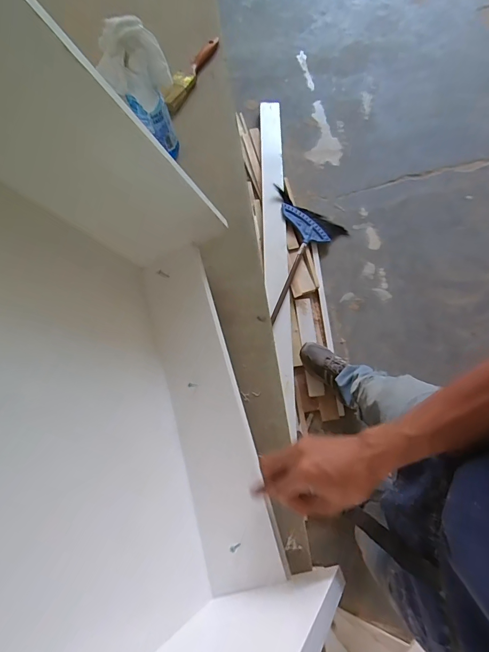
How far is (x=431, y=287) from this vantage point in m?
1.390

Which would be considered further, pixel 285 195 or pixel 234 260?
pixel 285 195

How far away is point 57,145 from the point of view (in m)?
0.396

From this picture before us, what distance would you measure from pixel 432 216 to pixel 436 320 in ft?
1.456

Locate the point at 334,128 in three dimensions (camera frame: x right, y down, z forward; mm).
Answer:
(421, -921, 1707)

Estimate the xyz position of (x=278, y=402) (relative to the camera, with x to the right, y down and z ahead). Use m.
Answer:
(0.052, 0.114, 0.549)

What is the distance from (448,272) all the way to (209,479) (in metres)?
1.290

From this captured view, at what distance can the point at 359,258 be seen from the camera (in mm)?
1438

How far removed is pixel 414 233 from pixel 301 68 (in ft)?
3.494

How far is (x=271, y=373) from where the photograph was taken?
565 mm

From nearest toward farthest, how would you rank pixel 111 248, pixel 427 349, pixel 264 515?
pixel 264 515 → pixel 111 248 → pixel 427 349

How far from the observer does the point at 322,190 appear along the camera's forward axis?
5.169 feet

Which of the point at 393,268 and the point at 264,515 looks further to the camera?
the point at 393,268

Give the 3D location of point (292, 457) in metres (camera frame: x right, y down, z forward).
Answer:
(0.053, 0.145, 0.404)

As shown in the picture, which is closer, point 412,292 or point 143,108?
point 143,108

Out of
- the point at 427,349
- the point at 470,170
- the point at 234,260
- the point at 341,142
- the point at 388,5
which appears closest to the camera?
the point at 234,260

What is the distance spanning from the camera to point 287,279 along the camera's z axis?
1.374 metres

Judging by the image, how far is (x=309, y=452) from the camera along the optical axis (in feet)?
1.320

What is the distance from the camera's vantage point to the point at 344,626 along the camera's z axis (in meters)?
1.031

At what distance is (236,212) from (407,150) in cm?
136.6

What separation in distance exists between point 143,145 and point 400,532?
0.544 metres

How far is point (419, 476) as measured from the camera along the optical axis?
0.444 m

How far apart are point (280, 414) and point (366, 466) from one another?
0.165 meters
